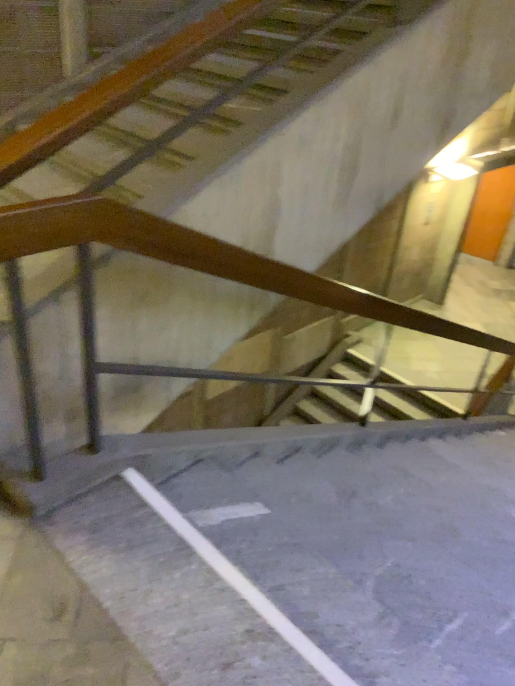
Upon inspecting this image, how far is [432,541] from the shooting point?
8.12ft

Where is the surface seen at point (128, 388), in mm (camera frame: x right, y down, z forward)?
(-476, 198, 2141)

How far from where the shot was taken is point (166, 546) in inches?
65.9

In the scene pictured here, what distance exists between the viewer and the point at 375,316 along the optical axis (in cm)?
284

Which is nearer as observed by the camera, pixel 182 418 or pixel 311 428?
pixel 182 418

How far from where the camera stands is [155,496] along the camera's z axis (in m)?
1.83

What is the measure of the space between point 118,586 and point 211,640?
11.7 inches

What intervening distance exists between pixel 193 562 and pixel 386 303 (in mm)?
1734

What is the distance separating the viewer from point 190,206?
195 cm

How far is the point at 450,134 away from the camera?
2.99m

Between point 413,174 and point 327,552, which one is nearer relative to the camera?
point 327,552

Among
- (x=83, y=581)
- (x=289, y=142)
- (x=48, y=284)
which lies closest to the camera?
(x=83, y=581)

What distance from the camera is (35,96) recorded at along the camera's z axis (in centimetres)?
362

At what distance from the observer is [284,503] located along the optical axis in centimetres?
220

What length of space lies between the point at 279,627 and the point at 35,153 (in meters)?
1.40

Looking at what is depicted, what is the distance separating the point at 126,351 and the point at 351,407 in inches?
68.9

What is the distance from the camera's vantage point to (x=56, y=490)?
5.77 ft

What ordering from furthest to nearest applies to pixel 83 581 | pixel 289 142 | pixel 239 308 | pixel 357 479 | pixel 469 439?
pixel 469 439
pixel 357 479
pixel 239 308
pixel 289 142
pixel 83 581

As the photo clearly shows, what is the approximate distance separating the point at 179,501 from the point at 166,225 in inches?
37.7

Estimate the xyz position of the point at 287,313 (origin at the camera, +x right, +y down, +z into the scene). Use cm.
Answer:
(14, -10, 268)

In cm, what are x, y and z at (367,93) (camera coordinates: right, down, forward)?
(45, -99, 234)

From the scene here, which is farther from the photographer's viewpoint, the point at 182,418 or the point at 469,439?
the point at 469,439

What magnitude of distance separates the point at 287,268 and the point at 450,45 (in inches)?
54.3
